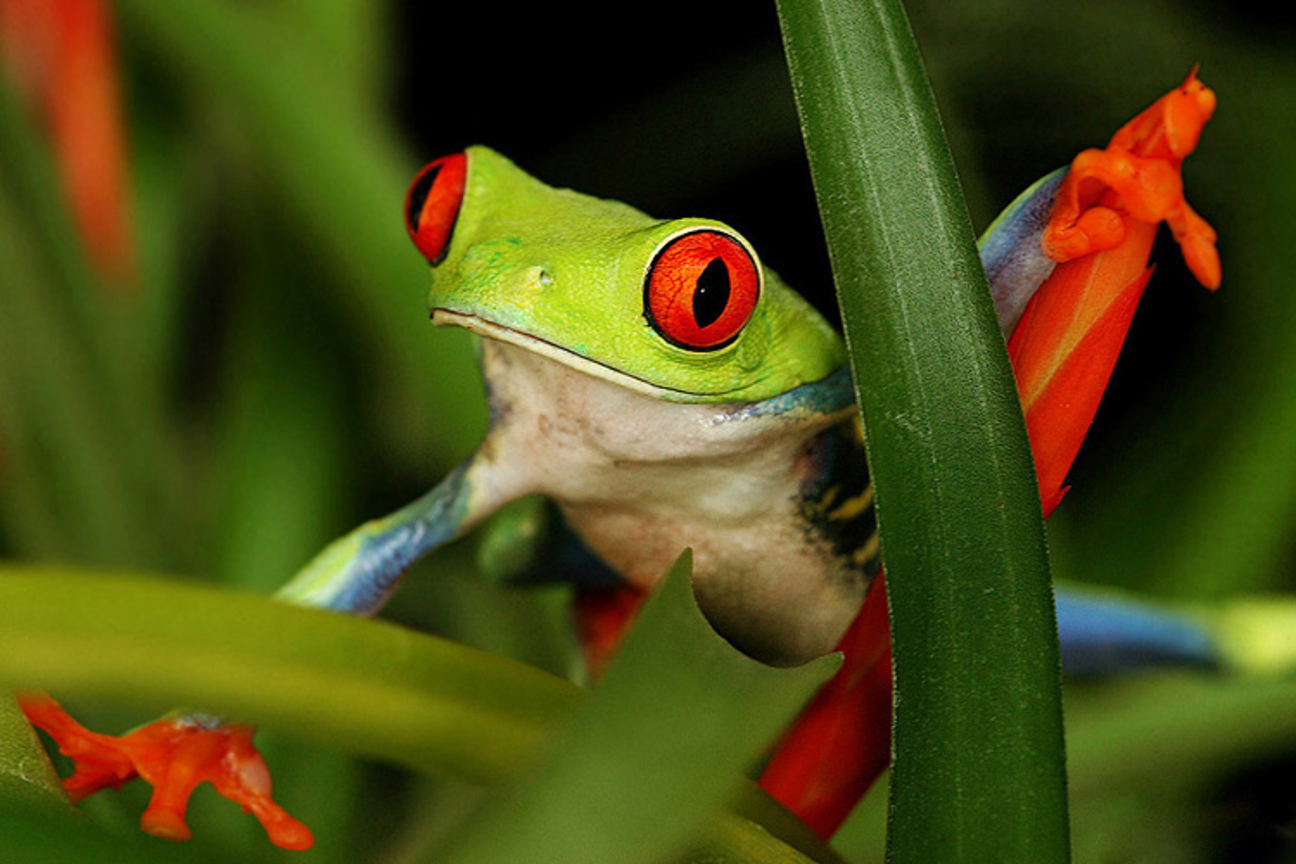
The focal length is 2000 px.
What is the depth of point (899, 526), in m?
0.084
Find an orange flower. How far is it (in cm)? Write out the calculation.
Location: (1051, 408)
Endpoints: (802, 818), (1201, 87)
Span in pixels = √((1201 − 802)² + (818 − 87)²) = 833 px
Real span ≈ 3.8 cm
Depth = focal length × real span ÷ span in pixels = 2000 × 3.8 ÷ 833 = 9.1 cm
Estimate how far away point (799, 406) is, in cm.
10.6
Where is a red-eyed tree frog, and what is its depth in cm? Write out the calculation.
Location: (660, 424)
Endpoints: (38, 709), (1213, 640)
Span in pixels = √((1213 − 38)² + (709 − 640)²) = 1177 px
Real span ≈ 6.4 cm
Depth = focal length × real span ÷ span in pixels = 2000 × 6.4 ÷ 1177 = 10.9 cm
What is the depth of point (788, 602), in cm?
11.4
